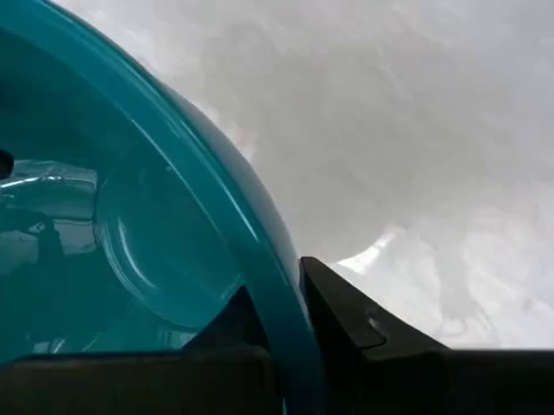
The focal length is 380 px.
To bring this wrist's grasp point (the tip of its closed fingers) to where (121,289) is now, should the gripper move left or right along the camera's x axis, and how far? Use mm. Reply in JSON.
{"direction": "left", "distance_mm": 66}

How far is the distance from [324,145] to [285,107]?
2.9 centimetres

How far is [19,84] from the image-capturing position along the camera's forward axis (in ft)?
0.35

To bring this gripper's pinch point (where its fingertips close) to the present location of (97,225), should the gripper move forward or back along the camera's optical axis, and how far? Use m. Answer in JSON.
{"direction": "forward", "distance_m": 0.032}

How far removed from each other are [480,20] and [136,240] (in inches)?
6.80

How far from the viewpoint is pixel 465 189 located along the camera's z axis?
0.18 meters

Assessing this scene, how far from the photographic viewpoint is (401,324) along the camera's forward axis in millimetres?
68

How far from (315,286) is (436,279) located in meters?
0.12

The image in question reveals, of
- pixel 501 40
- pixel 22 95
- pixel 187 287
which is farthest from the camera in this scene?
pixel 501 40

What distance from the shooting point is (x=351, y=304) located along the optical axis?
0.248ft

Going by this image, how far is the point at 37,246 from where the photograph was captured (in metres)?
0.14

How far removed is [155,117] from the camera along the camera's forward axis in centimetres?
6.6

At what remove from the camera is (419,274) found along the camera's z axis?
0.19 m

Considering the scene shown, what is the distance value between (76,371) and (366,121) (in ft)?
0.58

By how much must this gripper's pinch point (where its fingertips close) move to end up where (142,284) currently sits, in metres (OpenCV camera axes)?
(-0.056, 0.010, 0.032)

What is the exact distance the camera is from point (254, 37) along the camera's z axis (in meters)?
0.20

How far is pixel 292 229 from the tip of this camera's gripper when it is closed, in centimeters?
9.8

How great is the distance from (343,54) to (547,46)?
85 mm

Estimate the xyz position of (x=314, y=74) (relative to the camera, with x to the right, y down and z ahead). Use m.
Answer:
(0.019, -0.068, 0.193)

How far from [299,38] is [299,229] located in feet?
0.33

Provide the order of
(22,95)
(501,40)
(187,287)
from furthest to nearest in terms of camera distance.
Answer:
(501,40)
(187,287)
(22,95)

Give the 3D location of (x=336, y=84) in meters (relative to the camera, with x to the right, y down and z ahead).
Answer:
(0.030, -0.062, 0.190)

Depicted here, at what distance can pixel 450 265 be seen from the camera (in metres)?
0.18

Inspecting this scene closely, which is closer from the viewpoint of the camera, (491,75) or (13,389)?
(13,389)

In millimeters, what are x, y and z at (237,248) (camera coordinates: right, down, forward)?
(-7, 8, 68)

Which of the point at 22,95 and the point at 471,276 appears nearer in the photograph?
the point at 22,95
